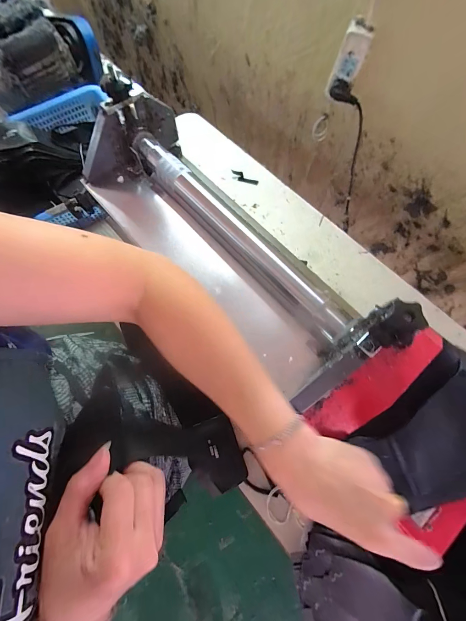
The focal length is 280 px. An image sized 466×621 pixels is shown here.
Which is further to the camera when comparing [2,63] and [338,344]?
[2,63]

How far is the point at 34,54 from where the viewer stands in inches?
26.63

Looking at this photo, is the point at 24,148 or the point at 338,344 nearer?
the point at 338,344

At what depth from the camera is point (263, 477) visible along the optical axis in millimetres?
500

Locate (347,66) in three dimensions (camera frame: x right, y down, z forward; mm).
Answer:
(248, -528, 612)

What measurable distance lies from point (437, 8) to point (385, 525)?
0.781 metres

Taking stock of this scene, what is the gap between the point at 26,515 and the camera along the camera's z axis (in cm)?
18.2

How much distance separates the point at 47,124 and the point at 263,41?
626mm

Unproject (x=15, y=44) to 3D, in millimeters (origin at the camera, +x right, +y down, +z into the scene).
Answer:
(-497, -607, 646)

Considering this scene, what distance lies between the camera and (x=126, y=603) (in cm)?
111.8

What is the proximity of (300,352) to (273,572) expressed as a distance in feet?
3.928

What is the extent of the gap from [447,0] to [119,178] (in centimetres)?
64.1

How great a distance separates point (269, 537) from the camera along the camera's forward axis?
112.6 cm

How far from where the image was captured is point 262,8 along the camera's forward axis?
74.5 cm

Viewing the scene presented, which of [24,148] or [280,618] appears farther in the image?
[280,618]

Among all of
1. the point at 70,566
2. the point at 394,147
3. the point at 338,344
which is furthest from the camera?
the point at 394,147

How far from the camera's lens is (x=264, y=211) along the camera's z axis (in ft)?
2.397

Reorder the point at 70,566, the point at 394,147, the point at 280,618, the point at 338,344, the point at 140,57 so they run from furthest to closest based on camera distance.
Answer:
the point at 140,57, the point at 280,618, the point at 394,147, the point at 338,344, the point at 70,566

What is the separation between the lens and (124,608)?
3.670 feet

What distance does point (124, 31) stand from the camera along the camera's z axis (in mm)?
1253

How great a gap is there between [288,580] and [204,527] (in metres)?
0.367

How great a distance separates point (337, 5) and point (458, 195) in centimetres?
49.8

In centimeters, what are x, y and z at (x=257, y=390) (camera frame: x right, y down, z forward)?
(2.0, 6.7, 23.7)
